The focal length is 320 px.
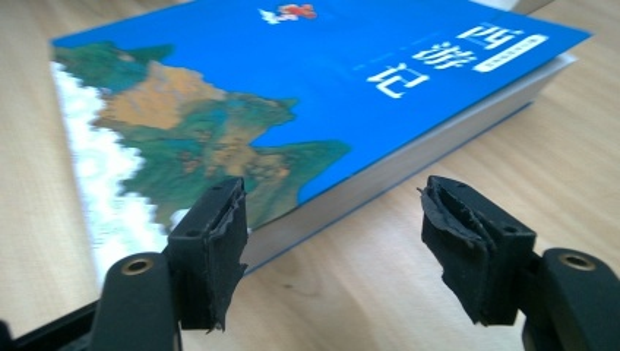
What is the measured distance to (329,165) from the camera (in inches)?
5.09

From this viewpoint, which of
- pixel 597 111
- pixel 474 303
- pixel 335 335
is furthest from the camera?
pixel 597 111

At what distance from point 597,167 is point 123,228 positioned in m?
0.238

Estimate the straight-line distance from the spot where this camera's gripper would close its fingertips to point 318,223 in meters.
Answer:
0.034

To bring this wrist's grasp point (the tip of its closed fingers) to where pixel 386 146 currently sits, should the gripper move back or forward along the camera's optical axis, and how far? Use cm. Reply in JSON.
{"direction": "forward", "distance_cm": 2.2}

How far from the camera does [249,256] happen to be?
127 mm

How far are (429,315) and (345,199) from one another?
59 millimetres

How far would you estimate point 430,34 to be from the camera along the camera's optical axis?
0.181 metres

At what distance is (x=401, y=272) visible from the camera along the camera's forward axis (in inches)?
5.57

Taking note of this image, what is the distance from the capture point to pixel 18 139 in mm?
174

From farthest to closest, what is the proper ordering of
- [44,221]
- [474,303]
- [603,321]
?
[44,221] → [474,303] → [603,321]

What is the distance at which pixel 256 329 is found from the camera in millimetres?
127

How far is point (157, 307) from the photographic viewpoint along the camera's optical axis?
0.179 ft

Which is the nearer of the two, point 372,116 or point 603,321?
point 603,321

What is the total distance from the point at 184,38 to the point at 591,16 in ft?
1.050

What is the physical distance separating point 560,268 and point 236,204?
73 mm

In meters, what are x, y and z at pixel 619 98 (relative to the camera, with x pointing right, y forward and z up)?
(0.205, 0.209, 0.052)

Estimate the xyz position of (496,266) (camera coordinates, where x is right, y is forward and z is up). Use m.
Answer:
(0.041, 0.068, -0.020)

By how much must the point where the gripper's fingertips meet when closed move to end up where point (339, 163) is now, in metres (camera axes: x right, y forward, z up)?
(0.004, 0.018, 0.014)

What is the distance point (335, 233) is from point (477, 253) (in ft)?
0.277

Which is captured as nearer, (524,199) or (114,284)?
(114,284)

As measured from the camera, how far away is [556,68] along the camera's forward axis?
16.8cm

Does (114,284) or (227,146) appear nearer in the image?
(114,284)

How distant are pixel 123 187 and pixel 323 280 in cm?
8.9

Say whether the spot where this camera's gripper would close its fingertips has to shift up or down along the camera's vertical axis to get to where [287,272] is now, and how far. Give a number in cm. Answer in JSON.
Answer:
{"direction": "down", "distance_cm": 3.4}

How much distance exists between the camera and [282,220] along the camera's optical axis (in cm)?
12.0

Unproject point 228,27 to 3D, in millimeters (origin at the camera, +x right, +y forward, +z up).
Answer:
(-47, 187, 88)
